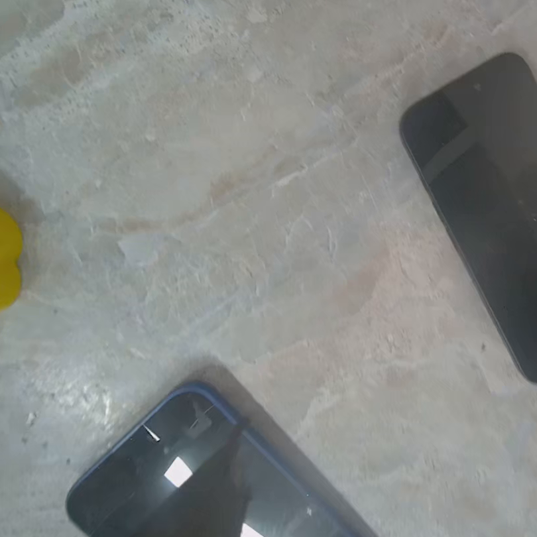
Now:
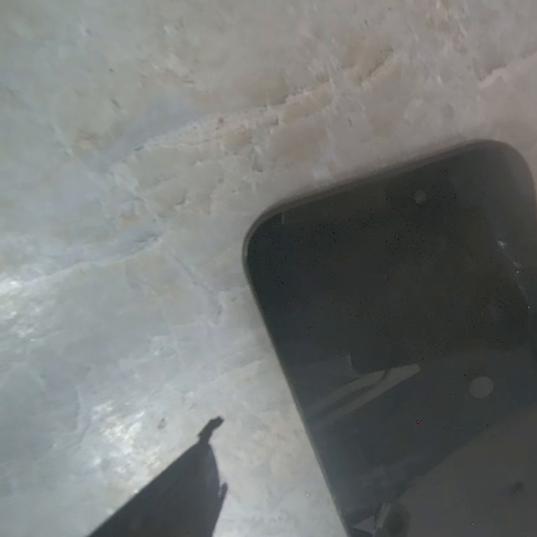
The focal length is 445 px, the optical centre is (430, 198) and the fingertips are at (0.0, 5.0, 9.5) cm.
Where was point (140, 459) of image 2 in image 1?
[360, 265]
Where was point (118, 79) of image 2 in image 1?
[330, 66]
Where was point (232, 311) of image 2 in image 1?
[395, 172]
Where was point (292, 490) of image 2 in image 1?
[442, 276]
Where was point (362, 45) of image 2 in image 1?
[432, 27]
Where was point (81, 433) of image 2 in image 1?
[332, 252]
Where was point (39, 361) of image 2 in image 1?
[308, 214]
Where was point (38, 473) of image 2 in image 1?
[312, 279]
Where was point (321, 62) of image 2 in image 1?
[415, 39]
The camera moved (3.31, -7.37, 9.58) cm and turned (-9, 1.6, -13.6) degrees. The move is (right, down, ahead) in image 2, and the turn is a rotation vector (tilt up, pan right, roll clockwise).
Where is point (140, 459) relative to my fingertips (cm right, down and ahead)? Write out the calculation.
Match in image 1: (360, 265)
Lens distortion: small
Corrected for the turn = (360, 265) rotated by (9, -1.6, 13.6) degrees = (342, 176)
Shift in y = 176 - 459 = -283 px
Pixels from centre = 176 - 198 = -22 px
Depth = (focal length × move down - pixels from centre × move ahead) / shift = (445 × (-7.37) - (-22) × 9.58) / (-283) = (-3279.65 - (-210.76)) / (-283) = -3068.89 / (-283) = 10.8 cm
Right of the camera ≈ -7.0 cm
Down from the camera ≈ 5.9 cm
From the fingertips = (right, down, depth) - fingertips = (-7.0, 5.9, 10.8) - (0.0, 5.0, 9.5) = (-7.0, 0.9, 1.3) cm
Between the fingers? no
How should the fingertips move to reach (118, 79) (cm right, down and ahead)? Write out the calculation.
Match in image 1: (330, 66)
Lens distortion: small
Corrected for the turn = (330, 66) rotated by (9, -1.6, 13.6) degrees = (355, -38)
Shift in x = 355 - 118 = 237 px
Pixels from centre = 355 - 430 = -75 px
Depth = (focal length × move right - pixels from centre × move ahead) / shift = (445 × 3.31 - (-75) × 9.58) / 237 = (1472.95 - (-718.5)) / 237 = 2191.45 / 237 = 9.2 cm
Right of the camera ≈ -6.5 cm
Down from the camera ≈ -2.3 cm
From the fingertips = (right, down, depth) - fingertips = (-6.5, -2.3, 9.2) - (0.0, 5.0, 9.5) = (-6.5, -7.3, -0.3) cm
Between the fingers? no
